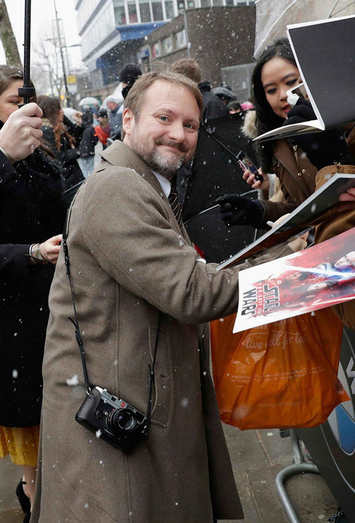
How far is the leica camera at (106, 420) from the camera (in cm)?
164.6
